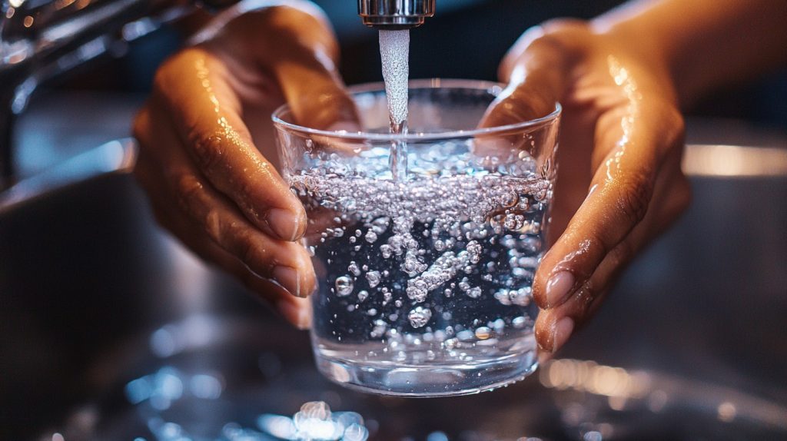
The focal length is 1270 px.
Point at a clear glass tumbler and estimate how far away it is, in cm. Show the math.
Position in the image: (424, 240)
Endpoints: (422, 81), (426, 396)
Apparent span = √((426 − 422)² + (396 − 81)²) = 315 px
Physical span ≈ 9.6 cm
Depth = focal length × physical span ÷ apparent span = 1270 × 9.6 ÷ 315 = 38.7 cm
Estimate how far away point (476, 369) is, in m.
0.395
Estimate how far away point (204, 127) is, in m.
0.424
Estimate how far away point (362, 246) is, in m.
0.384
